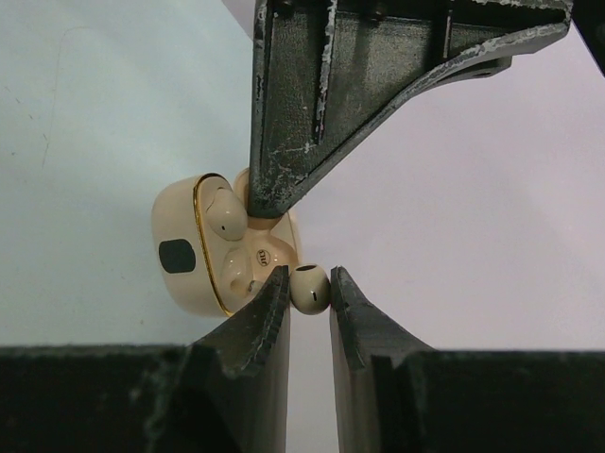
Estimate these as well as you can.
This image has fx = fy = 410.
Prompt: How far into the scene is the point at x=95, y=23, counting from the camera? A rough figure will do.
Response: 43 centimetres

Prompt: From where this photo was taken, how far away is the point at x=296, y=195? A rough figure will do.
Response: 15 centimetres

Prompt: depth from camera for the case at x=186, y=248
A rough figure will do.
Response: 14 centimetres

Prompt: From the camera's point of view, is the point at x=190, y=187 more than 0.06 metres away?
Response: Yes

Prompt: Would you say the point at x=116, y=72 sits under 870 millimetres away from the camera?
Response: Yes

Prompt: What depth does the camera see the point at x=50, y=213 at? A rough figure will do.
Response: 37 centimetres

